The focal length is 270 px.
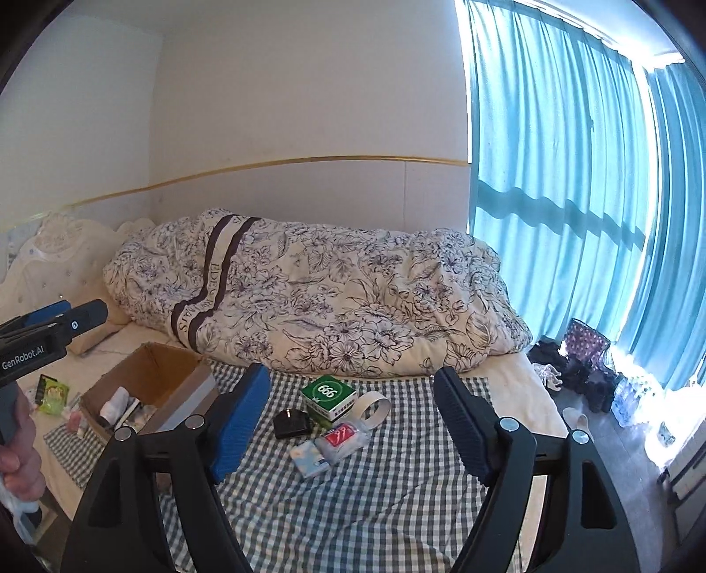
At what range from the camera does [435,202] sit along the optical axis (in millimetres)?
1244

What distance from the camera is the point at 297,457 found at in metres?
0.43

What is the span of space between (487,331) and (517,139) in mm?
1181

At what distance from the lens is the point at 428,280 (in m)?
0.76

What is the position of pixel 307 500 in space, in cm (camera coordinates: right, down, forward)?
(-7.3, 33.1, 34.5)

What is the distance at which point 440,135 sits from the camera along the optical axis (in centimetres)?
111.0

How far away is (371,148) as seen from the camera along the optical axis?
1.19 m

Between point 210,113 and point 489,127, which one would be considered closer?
point 489,127

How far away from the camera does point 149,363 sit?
0.53 m

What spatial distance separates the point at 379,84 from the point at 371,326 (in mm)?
1184

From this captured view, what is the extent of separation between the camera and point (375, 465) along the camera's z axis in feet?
1.40

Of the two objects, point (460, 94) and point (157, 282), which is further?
point (460, 94)

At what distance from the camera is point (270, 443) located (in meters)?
0.47

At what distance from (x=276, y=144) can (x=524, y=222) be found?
1411 mm

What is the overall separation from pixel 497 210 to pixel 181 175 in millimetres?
1911

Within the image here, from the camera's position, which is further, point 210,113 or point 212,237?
point 210,113

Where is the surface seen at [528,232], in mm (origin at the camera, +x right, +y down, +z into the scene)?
(983, -354, 1268)

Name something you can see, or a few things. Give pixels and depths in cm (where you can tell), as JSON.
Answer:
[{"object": "pale blue tissue pack", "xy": [311, 457], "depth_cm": 42.5}, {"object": "red label", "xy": [342, 439], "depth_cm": 43.0}, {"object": "open cardboard box", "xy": [150, 375], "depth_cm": 52.9}, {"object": "checked cloth", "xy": [388, 481], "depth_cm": 39.0}, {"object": "white band", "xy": [375, 408]}]
